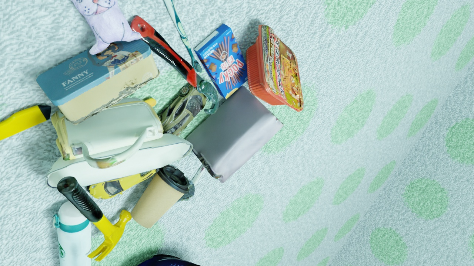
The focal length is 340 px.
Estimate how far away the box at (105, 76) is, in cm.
54.3
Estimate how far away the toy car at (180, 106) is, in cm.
73.6
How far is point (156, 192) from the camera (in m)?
0.759
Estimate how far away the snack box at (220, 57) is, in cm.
74.3
